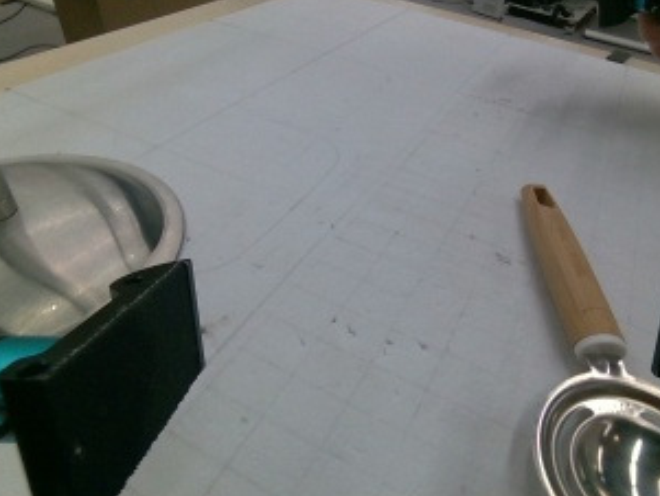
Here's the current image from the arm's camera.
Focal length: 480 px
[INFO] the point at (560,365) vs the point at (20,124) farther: point at (20,124)
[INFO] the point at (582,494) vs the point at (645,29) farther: point at (645,29)
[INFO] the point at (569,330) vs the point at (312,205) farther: point at (312,205)
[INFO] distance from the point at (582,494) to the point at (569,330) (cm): 6.6
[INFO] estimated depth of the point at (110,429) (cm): 6.8
